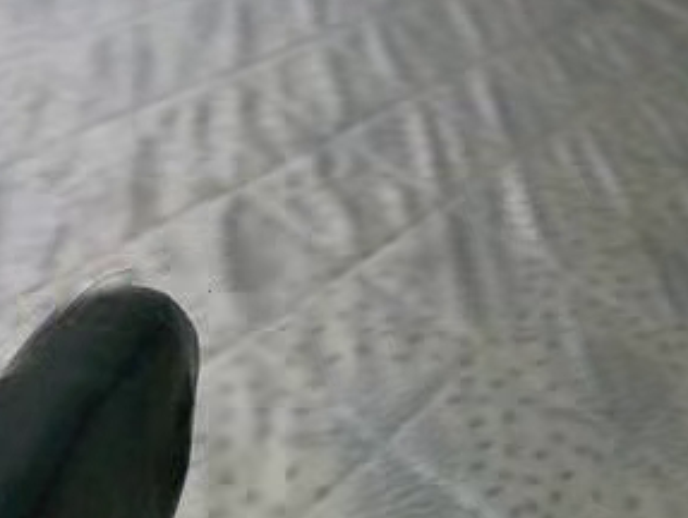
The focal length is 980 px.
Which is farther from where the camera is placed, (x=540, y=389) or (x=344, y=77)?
(x=344, y=77)

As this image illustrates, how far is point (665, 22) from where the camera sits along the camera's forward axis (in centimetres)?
95.2

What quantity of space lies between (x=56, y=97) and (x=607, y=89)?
0.444 meters

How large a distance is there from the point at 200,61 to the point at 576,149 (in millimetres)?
292

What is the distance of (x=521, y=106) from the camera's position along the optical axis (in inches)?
30.54

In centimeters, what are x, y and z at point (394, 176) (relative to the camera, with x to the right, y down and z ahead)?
(3.6, -5.7, 67.7)

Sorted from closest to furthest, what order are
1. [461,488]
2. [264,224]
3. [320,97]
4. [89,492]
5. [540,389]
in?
1. [89,492]
2. [461,488]
3. [540,389]
4. [264,224]
5. [320,97]

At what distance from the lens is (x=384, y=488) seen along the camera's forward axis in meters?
0.483

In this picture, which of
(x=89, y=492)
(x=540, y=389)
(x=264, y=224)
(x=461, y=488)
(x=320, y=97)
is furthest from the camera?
(x=320, y=97)

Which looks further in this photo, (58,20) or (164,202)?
(58,20)

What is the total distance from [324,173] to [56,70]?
20.3 centimetres

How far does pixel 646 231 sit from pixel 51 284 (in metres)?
0.399

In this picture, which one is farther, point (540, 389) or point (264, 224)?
point (264, 224)

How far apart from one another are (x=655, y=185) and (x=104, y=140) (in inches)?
15.79

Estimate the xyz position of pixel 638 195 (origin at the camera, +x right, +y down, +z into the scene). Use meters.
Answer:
(0.222, -0.048, 0.713)

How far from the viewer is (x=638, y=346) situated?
0.591m

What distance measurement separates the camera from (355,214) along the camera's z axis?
0.638 m

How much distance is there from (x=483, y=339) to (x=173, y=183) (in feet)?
0.723

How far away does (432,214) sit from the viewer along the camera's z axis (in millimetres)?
652

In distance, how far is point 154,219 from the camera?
23.82 inches

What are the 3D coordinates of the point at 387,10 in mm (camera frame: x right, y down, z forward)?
(39, -215, 852)

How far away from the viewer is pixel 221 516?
0.460 metres

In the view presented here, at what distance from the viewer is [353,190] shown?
2.157 feet
